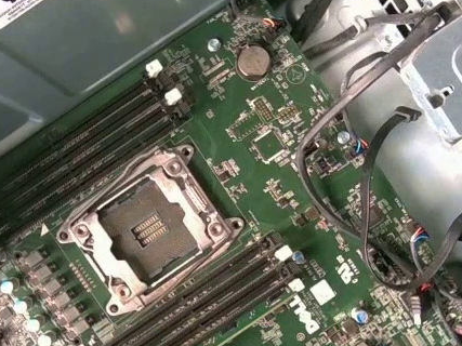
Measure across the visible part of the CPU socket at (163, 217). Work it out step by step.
Actual size ≈ 8.4 cm
Endpoints: (92, 266), (202, 191)
Size in pixels = √((202 − 92)² + (266 − 191)²) = 133 px
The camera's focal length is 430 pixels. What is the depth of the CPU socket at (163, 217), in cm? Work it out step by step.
Depth = focal length × actual size ÷ size in pixels = 430 × 8.4 ÷ 133 = 27.2 cm
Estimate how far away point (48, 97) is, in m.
0.242
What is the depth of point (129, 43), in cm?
24.4
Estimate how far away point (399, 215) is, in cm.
27.4
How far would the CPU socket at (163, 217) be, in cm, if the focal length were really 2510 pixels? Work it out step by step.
Depth = focal length × actual size ÷ size in pixels = 2510 × 8.4 ÷ 133 = 158.5 cm
